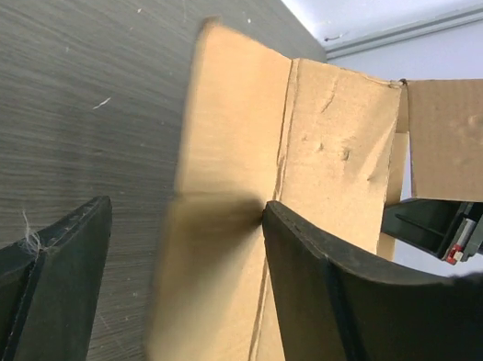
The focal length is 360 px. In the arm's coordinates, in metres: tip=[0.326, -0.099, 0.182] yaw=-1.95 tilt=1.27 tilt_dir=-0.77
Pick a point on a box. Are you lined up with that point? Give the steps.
Box: at (308, 135)
Going straight down, the gripper lands at: (183, 201)
Error right in the image ≈ 0.029 m
Error up in the image ≈ 0.028 m
Image right, in the arm's axes = (cos(yaw), sin(yaw)) = (cos(-1.95), sin(-1.95)) = (-0.370, -0.929)
Image up, in the arm's axes = (-sin(yaw), cos(yaw)) = (0.929, -0.370)
Move = error right × image right + error up × image up = 0.029 × (-0.370, -0.929) + 0.028 × (0.929, -0.370) = (0.015, -0.037) m
Target = tip + move = (0.326, -0.099) + (0.015, -0.037) = (0.341, -0.136) m
Length of the move = √(0.015² + (-0.037)²) = 0.040 m
Lined up (within 0.02 m)? 0.040 ≥ 0.02, so no
